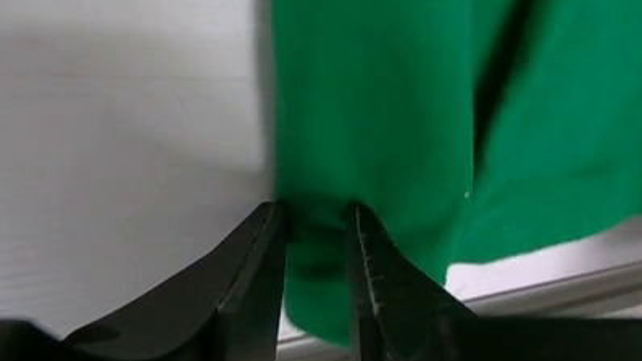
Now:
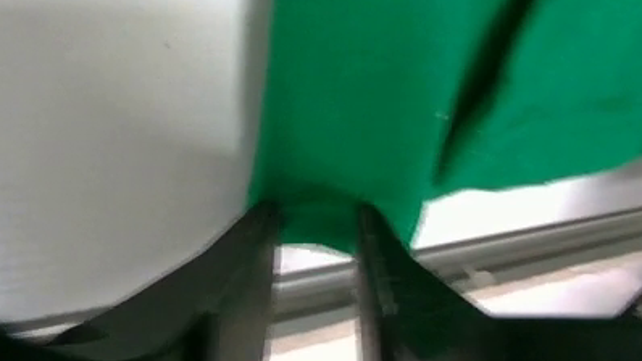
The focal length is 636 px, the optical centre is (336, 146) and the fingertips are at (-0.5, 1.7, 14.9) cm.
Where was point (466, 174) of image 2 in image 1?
[456, 248]
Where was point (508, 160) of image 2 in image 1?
[494, 234]
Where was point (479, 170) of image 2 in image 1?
[467, 244]
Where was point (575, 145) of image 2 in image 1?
[560, 214]
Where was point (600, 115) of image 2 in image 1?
[580, 186]
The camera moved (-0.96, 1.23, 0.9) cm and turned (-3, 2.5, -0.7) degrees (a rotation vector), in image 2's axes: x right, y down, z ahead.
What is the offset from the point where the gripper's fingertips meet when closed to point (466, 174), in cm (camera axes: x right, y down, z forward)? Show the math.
Same point in image 1: (456, 248)
Lens distortion: small
Corrected for the turn = (456, 248) rotated by (3, -2.5, 0.7) degrees = (426, 215)
Parallax in y = 215 - 174 = 41 px
Pixels from centre = 215 - 146 = 69 px
Depth = (focal length * move down - pixels from centre * move ahead) / parallax = (636 * 1.23 - 69 * 0.9) / 41 = (782.28 - 62.1) / 41 = 720.18 / 41 = 17.6 cm
Right of the camera = (x - centre x) * depth / focal length = (466 - 336) * 17.6 / 636 = 3.6 cm
Down from the camera = (y - centre y) * depth / focal length = (174 - 146) * 17.6 / 636 = 0.8 cm
Offset = (right, down, depth) - fingertips = (3.6, 0.8, 17.6) - (-0.5, 1.7, 14.9) = (4.1, -0.9, 2.7) cm
Between the fingers? no
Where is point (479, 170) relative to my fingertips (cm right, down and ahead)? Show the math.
Same point in image 1: (467, 244)
Lens distortion: small
Corrected for the turn = (467, 244) rotated by (3, -2.5, 0.7) degrees = (437, 211)
Parallax in x = 437 - 479 = -42 px
Pixels from centre = 437 - 336 = 101 px
Depth = (focal length * move right - pixels from centre * move ahead) / parallax = (636 * (-0.96) - 101 * 0.9) / (-42) = (-610.56 - 90.9) / (-42) = -701.46 / (-42) = 16.7 cm
Right of the camera = (x - centre x) * depth / focal length = (479 - 336) * 16.7 / 636 = 3.8 cm
Down from the camera = (y - centre y) * depth / focal length = (170 - 146) * 16.7 / 636 = 0.6 cm
Offset = (right, down, depth) - fingertips = (3.8, 0.6, 16.7) - (-0.5, 1.7, 14.9) = (4.3, -1.1, 1.8) cm
Between the fingers? no
